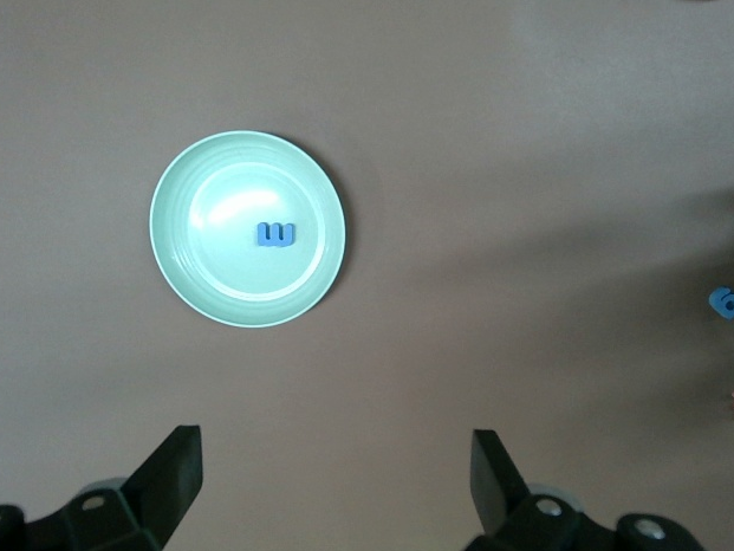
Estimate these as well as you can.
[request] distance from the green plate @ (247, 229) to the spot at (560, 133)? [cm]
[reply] 33.7 centimeters.
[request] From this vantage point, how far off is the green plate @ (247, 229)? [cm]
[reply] 48.5 centimeters.
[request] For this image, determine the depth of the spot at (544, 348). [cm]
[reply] 51.0 centimeters.
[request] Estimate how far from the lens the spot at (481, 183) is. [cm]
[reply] 47.3 centimeters.
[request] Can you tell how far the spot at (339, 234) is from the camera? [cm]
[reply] 46.5 centimeters.
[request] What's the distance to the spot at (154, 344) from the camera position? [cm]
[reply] 51.7 centimeters.
